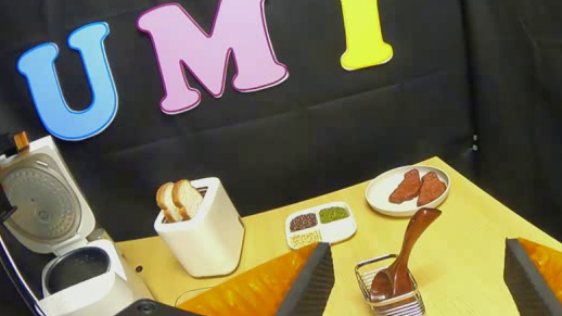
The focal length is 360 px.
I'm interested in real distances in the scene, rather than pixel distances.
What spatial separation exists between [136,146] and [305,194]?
515 mm

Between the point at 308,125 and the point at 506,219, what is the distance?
0.580 meters

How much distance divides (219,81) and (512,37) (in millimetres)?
814

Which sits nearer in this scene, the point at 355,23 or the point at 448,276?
the point at 448,276

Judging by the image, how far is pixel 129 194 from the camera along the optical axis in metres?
0.982

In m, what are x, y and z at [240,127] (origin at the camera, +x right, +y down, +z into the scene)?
(-0.111, -0.087, 0.942)

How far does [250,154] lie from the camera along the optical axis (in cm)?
97.1

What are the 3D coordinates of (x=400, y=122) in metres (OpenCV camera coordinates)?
(0.354, -0.118, 0.983)

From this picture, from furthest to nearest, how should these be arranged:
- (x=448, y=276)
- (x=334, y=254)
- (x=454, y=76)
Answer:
(x=454, y=76) > (x=334, y=254) > (x=448, y=276)

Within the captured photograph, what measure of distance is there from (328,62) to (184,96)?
0.404 meters

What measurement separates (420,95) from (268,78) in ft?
1.491

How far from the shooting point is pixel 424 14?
87.5cm

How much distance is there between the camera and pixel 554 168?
29.77 inches

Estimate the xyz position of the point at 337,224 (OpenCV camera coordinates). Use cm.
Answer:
(11.4, 16.3, 74.0)

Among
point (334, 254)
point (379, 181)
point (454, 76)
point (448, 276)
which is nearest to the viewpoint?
point (448, 276)

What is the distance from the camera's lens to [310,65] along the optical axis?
899 mm

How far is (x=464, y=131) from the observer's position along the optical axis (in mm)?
1027

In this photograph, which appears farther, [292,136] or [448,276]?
[292,136]

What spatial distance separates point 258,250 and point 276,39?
58.4cm

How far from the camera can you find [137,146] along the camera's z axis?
933 mm

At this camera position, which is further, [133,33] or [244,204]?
[244,204]

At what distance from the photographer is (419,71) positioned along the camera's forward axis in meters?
0.934

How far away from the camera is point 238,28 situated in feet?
2.787
